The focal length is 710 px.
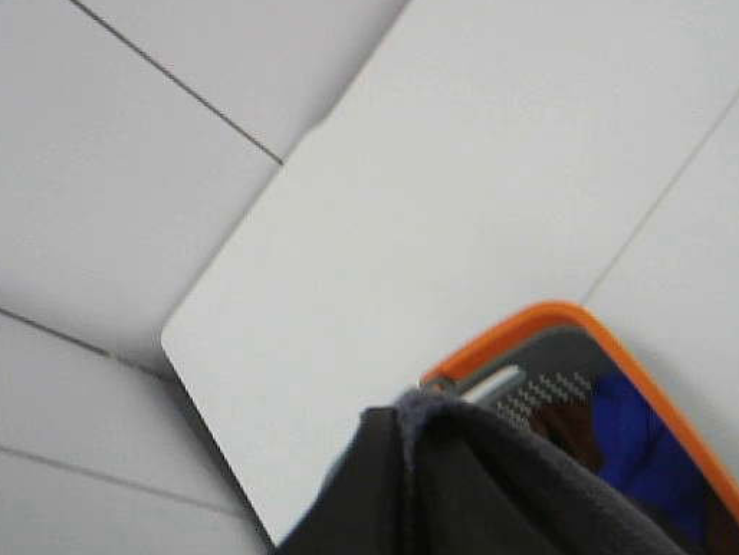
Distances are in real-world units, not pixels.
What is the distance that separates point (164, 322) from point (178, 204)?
181 mm

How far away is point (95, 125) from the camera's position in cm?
83.8

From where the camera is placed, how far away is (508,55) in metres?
0.875

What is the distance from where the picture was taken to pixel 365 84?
1026 mm

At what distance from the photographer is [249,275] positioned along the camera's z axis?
0.997m

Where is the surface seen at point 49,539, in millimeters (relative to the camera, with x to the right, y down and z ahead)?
(-251, 206, 577)

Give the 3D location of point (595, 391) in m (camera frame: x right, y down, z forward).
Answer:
(0.174, 0.088, 0.541)

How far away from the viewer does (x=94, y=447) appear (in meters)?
0.743

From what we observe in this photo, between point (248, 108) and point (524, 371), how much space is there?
1.849 feet

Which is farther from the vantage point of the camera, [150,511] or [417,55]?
[417,55]

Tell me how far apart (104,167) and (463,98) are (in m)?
0.446

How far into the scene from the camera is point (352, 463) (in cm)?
9.6

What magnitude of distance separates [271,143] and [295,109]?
57mm

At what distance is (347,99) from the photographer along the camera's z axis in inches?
40.78

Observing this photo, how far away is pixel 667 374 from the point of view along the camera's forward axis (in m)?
0.600

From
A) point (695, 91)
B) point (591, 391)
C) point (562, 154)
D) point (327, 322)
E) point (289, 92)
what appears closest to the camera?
point (591, 391)

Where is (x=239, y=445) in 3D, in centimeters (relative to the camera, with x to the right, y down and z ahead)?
(-15.8, 20.4, 87.8)

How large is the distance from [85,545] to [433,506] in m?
0.597

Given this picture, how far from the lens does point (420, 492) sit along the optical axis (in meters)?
0.095

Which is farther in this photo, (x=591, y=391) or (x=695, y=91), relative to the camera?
(x=695, y=91)

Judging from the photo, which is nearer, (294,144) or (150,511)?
(150,511)

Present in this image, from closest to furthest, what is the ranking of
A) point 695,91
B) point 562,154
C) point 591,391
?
point 591,391 → point 695,91 → point 562,154

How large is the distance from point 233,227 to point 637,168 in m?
0.564
